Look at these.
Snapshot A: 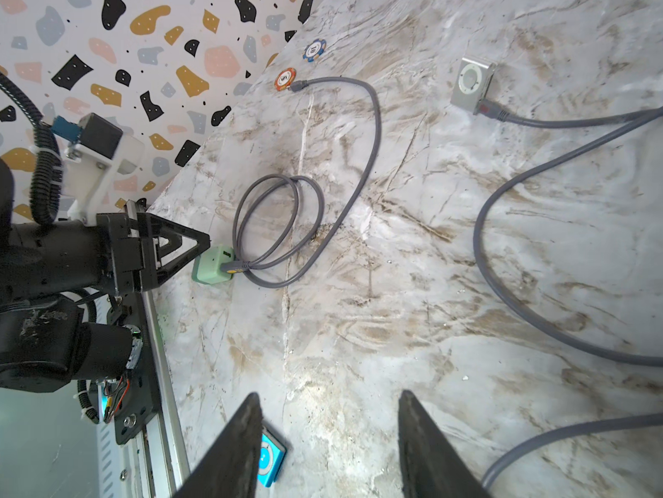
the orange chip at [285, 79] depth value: 44 cm
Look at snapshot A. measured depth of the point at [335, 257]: 29 cm
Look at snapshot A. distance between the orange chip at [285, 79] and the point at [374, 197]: 27 cm
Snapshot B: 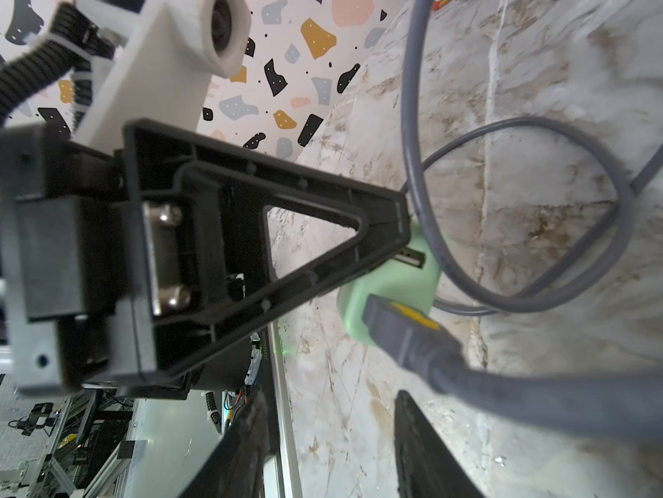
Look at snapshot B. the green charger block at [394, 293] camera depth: 9 cm
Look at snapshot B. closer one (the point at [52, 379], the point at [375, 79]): The point at [52, 379]
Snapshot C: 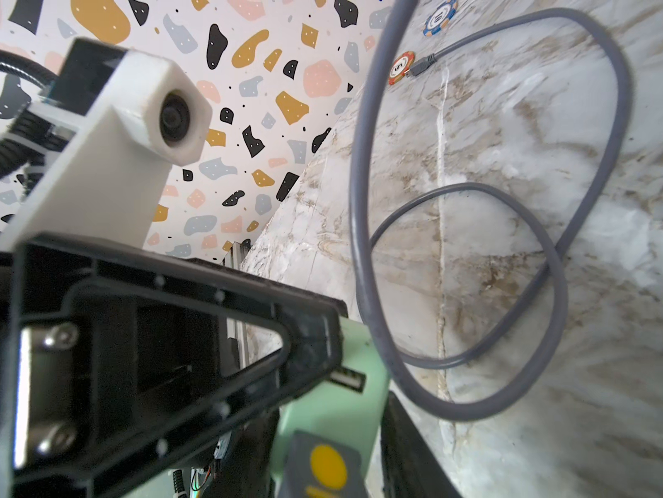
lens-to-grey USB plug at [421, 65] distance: 29 cm
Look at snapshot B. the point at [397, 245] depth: 8 cm
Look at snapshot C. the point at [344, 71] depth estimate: 46 cm
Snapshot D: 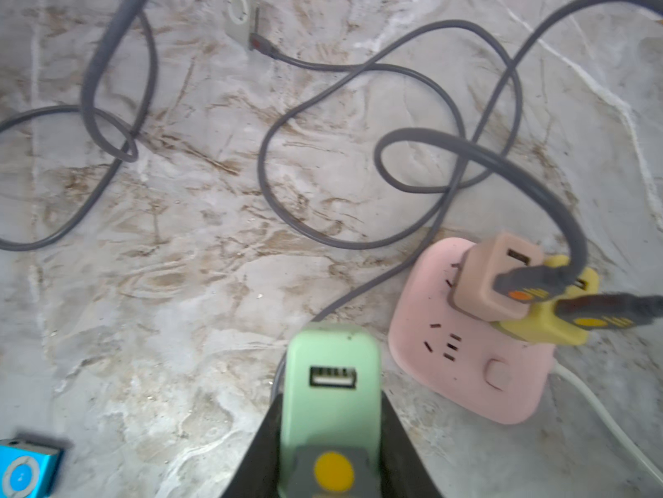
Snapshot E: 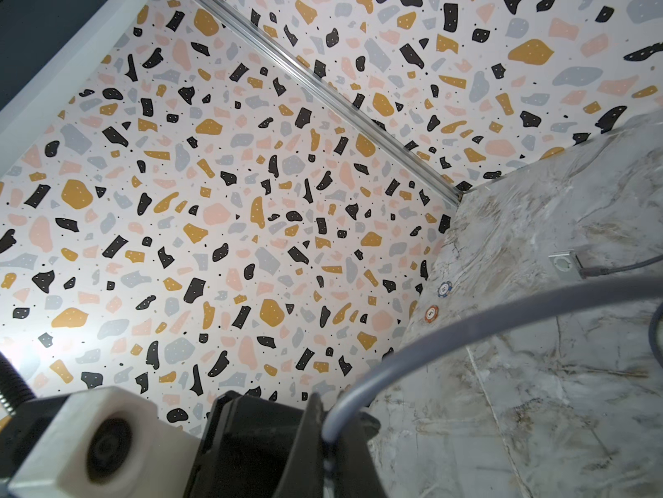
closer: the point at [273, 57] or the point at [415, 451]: The point at [415, 451]
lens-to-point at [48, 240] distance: 59 cm
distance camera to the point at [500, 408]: 39 cm
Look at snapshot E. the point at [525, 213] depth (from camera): 54 cm
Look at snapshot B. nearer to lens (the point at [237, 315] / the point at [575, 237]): The point at [237, 315]
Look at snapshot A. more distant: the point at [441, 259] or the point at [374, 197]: The point at [374, 197]
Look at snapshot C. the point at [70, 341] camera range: 6 cm
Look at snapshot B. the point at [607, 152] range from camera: 15 cm
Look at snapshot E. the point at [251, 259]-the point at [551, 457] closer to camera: The point at [551, 457]
